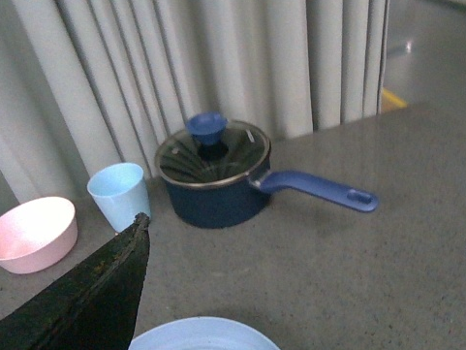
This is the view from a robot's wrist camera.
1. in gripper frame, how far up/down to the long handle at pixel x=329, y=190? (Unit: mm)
The up/down move of the end effector in its own frame that lines it up with the long handle at pixel x=329, y=190 is 204 mm down.
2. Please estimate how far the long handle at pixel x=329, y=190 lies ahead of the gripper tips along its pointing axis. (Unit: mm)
The gripper's remaining advance to be level with the long handle at pixel x=329, y=190 is 293 mm.
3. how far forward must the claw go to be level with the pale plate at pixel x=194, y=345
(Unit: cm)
The fingertips would draw even with the pale plate at pixel x=194, y=345 after a forward move of 16.1 cm.
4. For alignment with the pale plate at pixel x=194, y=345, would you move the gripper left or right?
With respect to the fingers, the pale plate at pixel x=194, y=345 is located on the left.
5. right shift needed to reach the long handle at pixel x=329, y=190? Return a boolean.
True
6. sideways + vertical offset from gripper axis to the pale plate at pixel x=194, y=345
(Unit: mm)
To line the gripper up with the pale plate at pixel x=194, y=345 in its own frame, it should move 92 mm left and 303 mm down.
